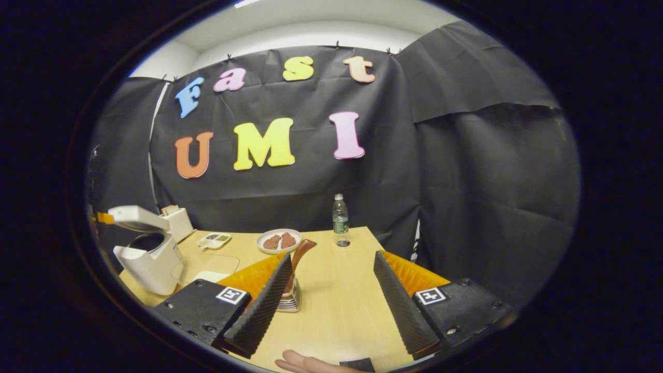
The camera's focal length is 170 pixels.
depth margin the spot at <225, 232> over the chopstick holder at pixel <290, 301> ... 54.1 cm
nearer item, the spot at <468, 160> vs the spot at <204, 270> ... the spot at <204, 270>
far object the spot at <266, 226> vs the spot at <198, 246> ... the spot at <266, 226>
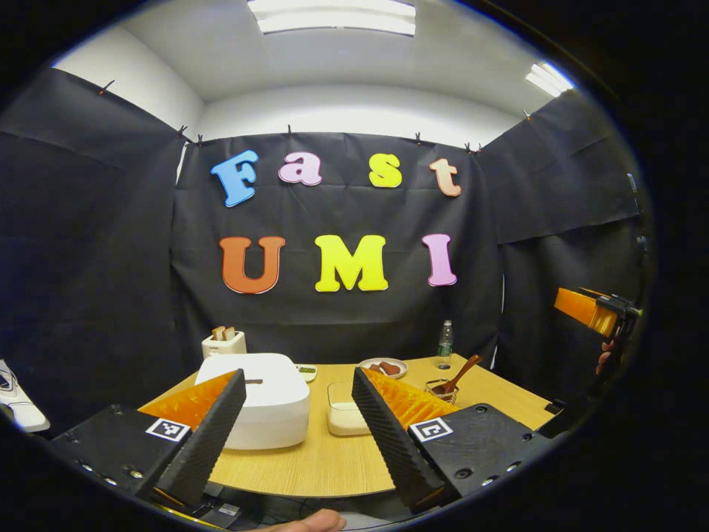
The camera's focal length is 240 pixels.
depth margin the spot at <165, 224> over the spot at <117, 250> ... 24.9 cm
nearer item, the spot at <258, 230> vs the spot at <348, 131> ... the spot at <258, 230>
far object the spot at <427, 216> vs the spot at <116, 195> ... the spot at <427, 216>
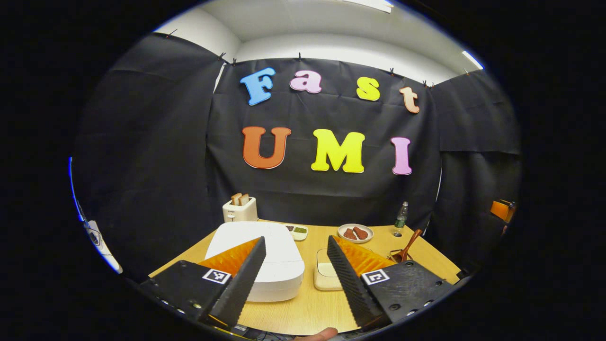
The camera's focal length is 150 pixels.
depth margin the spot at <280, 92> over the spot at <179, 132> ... 22.4 cm
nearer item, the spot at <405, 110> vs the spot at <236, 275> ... the spot at <236, 275>
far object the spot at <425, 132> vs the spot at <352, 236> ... the spot at <425, 132>
